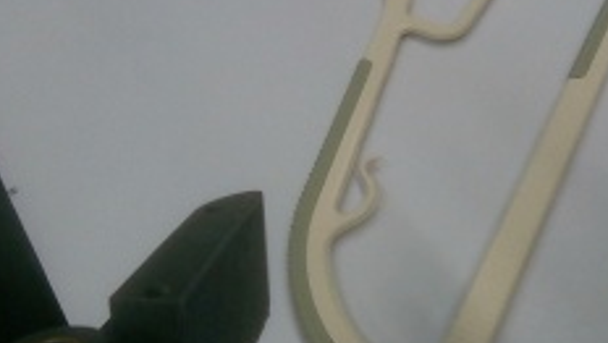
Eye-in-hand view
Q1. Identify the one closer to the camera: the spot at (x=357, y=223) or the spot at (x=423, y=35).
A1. spot at (x=357, y=223)

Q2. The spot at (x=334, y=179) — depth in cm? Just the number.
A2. 19.1

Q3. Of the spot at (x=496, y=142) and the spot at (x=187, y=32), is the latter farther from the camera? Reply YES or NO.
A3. YES

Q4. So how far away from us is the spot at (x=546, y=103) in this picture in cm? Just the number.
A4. 19.6

